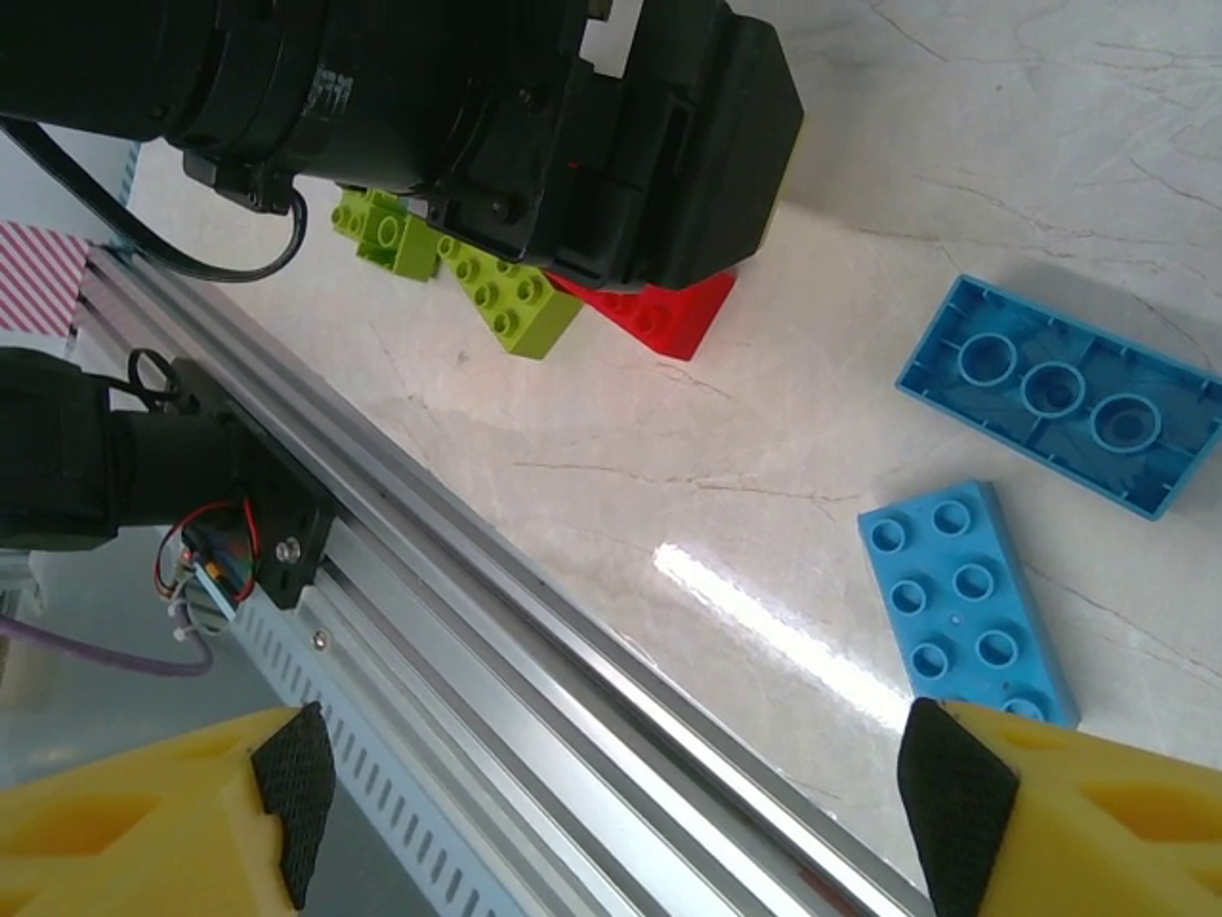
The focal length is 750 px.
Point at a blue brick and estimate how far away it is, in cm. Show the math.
Pixel: (1121, 419)
Edges: (1033, 457), (1099, 332)
Span in the image = sqrt((1099 - 1033)^2 + (457 - 332)^2) = 141 px
Actual span ≈ 3.1 cm
Depth = focal length * actual span / span in the image = 750 * 3.1 / 141 = 16.5 cm
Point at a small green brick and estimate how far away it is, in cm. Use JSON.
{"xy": [527, 314], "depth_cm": 27.7}
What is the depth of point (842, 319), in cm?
22.3
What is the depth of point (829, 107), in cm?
22.8
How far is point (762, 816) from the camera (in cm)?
23.5
